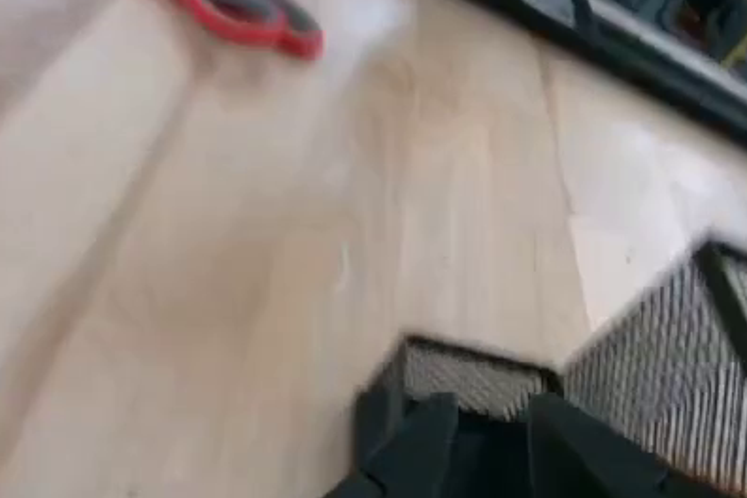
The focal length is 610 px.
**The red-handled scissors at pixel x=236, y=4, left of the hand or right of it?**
Left

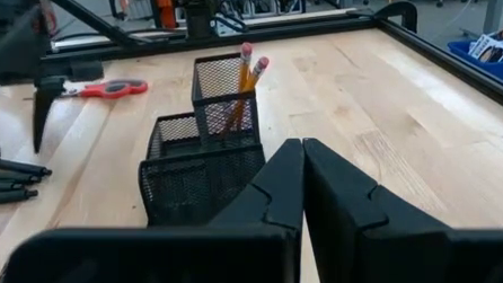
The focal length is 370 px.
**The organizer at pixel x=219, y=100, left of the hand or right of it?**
Left

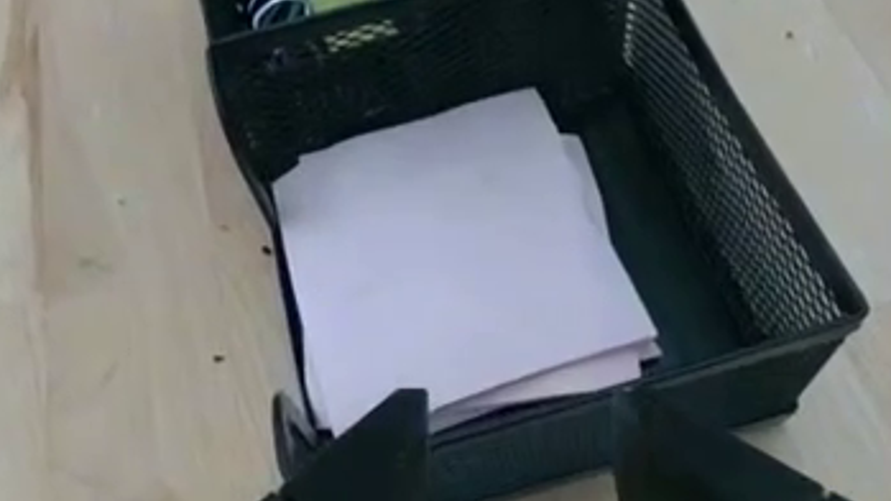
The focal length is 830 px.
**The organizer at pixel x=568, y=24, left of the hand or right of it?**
Right

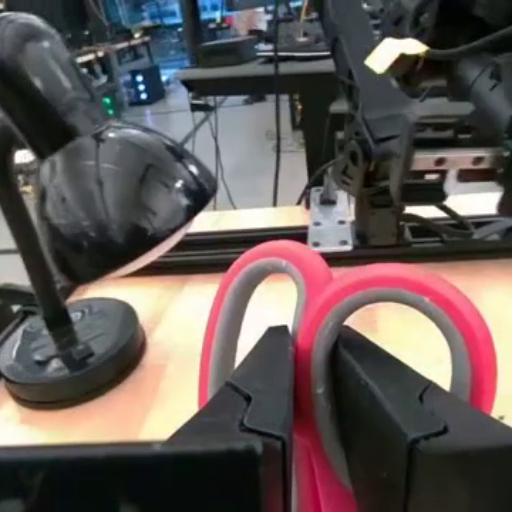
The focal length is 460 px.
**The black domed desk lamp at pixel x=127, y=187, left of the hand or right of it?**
Left

